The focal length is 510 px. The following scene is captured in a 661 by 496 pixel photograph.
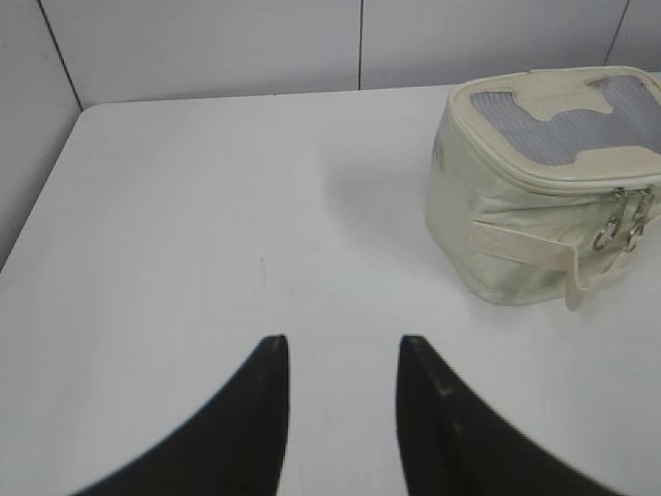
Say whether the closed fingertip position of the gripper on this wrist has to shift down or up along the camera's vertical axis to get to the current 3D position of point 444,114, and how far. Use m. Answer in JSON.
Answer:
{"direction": "up", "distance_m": 0.137}

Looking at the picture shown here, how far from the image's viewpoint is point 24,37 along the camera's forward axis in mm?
608

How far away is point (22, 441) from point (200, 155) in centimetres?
37.0

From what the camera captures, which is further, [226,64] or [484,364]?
[226,64]

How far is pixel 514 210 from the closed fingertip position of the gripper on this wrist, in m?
0.322

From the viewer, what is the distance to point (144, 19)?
67.9 cm

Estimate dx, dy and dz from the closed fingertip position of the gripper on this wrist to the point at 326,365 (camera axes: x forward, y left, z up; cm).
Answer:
(31.3, 0.6, -7.9)

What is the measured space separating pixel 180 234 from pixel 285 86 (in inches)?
13.02

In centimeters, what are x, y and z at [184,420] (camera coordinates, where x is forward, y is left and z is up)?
(40.3, 11.5, -14.9)

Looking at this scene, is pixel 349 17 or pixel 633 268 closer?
pixel 633 268

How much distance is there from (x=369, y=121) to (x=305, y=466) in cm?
45.6

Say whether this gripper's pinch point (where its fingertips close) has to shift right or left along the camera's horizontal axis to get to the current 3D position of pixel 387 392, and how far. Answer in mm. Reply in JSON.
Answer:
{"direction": "right", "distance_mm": 44}

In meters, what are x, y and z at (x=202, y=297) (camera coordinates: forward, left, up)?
(0.488, 0.122, -0.063)

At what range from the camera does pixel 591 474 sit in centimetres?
36.7

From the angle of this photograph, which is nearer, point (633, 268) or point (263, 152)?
point (633, 268)

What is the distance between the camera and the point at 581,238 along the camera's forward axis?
16.41 inches

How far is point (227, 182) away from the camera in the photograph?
60.9 centimetres

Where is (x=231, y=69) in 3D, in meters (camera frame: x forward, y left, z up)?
(0.744, 0.144, 0.235)

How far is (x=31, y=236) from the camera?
553 mm

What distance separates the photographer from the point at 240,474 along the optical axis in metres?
0.068

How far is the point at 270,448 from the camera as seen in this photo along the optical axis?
9.3cm

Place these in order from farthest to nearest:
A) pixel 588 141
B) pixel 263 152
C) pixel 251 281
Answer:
pixel 263 152
pixel 251 281
pixel 588 141

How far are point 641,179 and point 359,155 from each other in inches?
13.02

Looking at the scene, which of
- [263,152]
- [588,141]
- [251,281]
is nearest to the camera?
[588,141]

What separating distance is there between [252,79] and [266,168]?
0.204m

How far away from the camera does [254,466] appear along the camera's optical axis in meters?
0.078

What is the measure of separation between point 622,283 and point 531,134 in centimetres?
19.0
